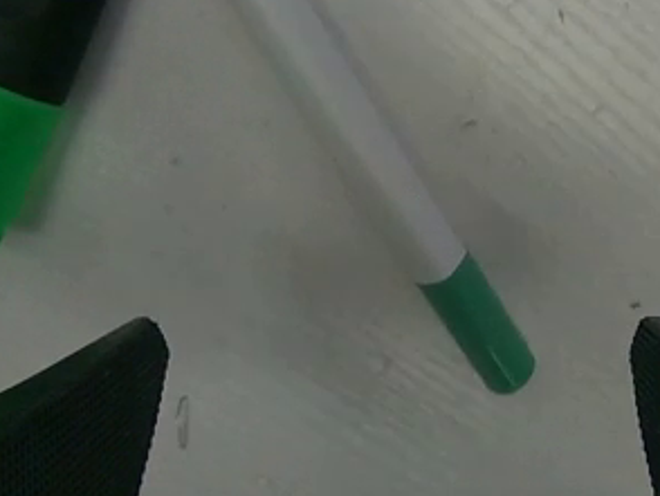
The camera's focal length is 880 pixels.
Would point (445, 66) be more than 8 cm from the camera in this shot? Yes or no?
yes
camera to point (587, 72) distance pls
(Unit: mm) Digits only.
173
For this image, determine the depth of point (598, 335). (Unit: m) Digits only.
0.187
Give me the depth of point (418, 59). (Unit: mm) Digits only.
174
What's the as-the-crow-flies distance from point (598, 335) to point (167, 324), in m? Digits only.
0.093
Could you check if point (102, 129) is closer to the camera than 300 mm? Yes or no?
yes
